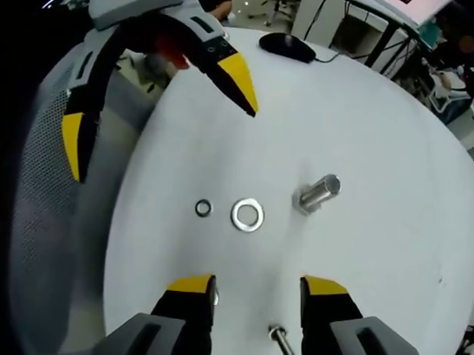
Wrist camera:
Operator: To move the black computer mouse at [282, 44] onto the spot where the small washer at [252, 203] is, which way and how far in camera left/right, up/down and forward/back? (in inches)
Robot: 2.3 in to the left, 11.3 in down, 2.1 in back
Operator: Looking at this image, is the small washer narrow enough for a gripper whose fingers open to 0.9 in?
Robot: no
